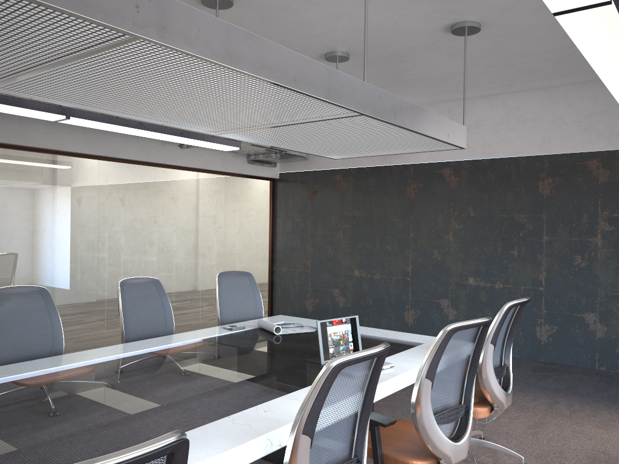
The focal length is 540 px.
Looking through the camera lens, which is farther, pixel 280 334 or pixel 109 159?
pixel 109 159

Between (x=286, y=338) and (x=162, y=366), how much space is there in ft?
3.71

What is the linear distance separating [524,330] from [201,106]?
522 cm

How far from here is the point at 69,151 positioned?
20.3 feet

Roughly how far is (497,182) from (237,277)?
12.3 feet

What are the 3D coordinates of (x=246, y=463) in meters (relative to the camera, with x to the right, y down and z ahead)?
(-0.24, 0.90, 2.07)

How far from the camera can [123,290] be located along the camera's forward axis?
4.20 m

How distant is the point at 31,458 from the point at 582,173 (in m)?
6.29

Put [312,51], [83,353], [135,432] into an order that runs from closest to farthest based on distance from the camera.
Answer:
[135,432]
[83,353]
[312,51]

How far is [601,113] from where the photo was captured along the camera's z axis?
6214mm

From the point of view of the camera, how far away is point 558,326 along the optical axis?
21.3ft

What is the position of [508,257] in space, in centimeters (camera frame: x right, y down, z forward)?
(254, 32, 685)

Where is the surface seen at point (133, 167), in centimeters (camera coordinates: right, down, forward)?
(-230, -84, 703)

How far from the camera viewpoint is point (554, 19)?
4.45 metres

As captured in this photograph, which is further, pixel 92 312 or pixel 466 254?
pixel 466 254

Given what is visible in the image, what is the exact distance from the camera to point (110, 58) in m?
2.35

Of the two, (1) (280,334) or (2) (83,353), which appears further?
(1) (280,334)

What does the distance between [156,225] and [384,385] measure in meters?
5.14

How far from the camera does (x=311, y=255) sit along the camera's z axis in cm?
875

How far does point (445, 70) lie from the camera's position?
5894mm

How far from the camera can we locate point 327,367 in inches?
70.5

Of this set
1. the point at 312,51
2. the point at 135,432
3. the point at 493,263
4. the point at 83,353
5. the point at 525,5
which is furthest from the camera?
the point at 493,263

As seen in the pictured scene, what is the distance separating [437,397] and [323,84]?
175 cm
